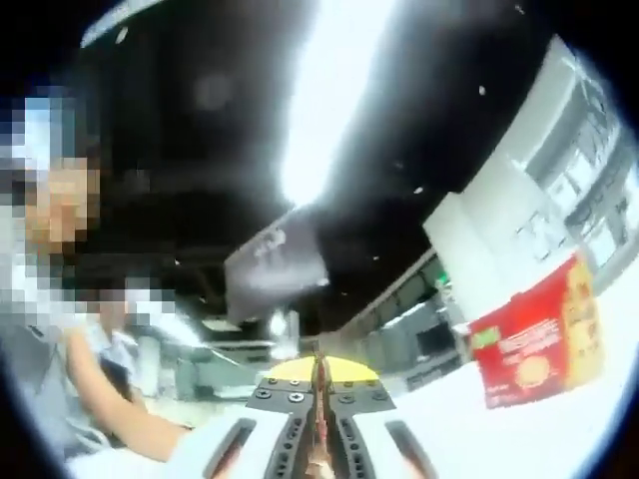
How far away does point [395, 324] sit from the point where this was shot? Maybe 165.9 inches.
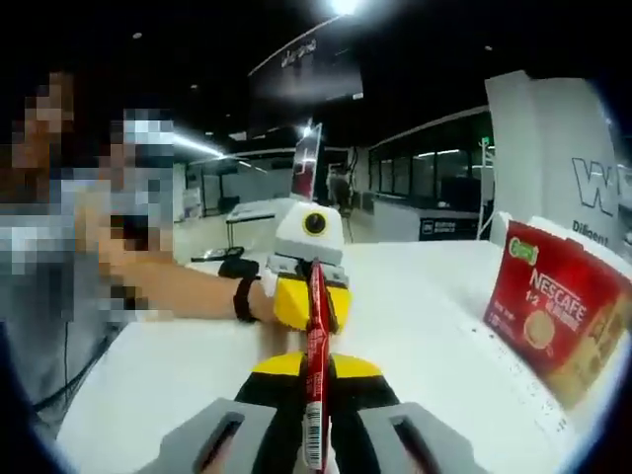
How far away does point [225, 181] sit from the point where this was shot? Maybe 177.0 inches.
